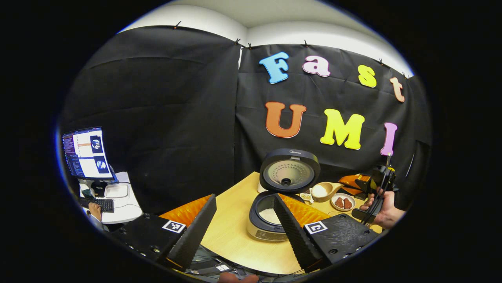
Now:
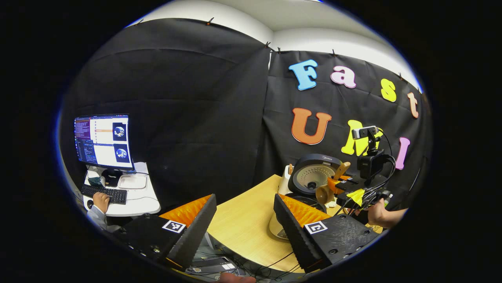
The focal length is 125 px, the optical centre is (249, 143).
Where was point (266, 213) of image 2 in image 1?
[245, 213]
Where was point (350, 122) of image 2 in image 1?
[326, 111]
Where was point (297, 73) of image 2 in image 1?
[268, 66]
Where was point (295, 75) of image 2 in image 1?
[266, 69]
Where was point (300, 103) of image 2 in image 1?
[272, 96]
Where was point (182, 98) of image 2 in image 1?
[152, 104]
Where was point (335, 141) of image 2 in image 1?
[313, 132]
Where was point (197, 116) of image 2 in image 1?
[168, 121]
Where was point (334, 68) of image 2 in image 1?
[306, 58]
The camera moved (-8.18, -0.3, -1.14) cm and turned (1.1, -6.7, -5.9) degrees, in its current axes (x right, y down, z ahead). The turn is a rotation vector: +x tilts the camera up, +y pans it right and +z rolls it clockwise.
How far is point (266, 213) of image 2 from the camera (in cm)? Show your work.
In image 1: (245, 213)
Lens distortion: too large to triangulate
Depth ≈ 52.3 cm
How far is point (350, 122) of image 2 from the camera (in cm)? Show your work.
In image 1: (326, 111)
Lens distortion: too large to triangulate
Depth ≈ 70.2 cm
